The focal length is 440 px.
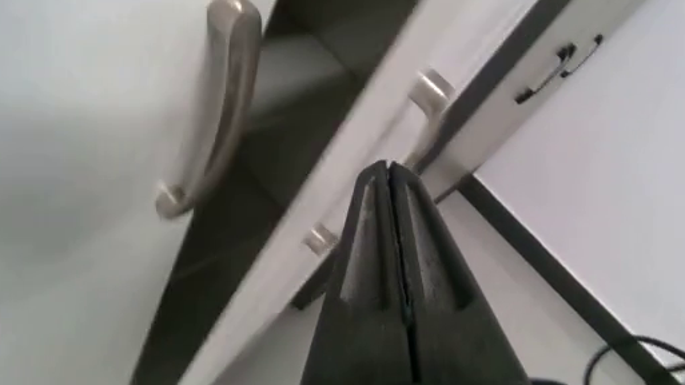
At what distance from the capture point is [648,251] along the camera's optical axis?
1.008 metres

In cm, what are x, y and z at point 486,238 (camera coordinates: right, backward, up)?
(39.1, -116.7, -12.6)

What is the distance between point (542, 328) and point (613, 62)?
25.53 inches

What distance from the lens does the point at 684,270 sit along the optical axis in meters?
0.975

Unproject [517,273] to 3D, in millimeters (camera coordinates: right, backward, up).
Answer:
(469, -1146, -217)

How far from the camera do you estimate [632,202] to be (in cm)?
99.7

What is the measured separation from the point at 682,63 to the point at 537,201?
0.433 metres

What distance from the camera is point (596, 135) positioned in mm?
999

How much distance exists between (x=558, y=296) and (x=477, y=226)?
0.975ft

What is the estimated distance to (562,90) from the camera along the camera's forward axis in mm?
1009

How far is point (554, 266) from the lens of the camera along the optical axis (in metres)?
1.153

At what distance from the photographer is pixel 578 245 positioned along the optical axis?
1100mm

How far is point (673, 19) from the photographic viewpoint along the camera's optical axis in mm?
855

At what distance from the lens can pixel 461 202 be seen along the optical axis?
1.208m

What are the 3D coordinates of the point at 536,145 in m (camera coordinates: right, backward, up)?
(0.491, -1.086, 0.120)

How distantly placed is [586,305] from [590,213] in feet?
0.866

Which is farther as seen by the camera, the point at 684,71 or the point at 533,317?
the point at 533,317

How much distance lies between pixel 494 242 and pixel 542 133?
317mm

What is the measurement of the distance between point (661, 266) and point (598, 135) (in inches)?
13.67
